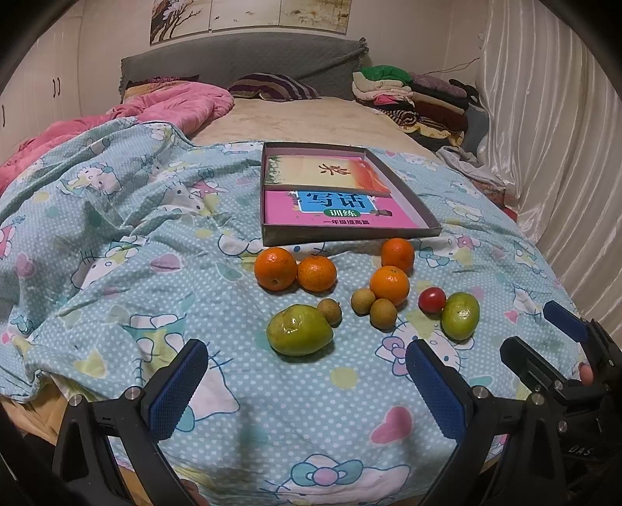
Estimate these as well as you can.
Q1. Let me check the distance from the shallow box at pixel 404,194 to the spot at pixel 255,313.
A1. 305 mm

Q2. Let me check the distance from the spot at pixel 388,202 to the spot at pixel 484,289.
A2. 201 mm

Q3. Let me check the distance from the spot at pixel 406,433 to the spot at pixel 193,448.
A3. 154 mm

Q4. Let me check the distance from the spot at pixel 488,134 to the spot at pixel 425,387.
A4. 2032 mm

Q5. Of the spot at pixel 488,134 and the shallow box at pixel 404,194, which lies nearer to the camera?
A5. the shallow box at pixel 404,194

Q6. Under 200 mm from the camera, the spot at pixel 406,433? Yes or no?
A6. yes

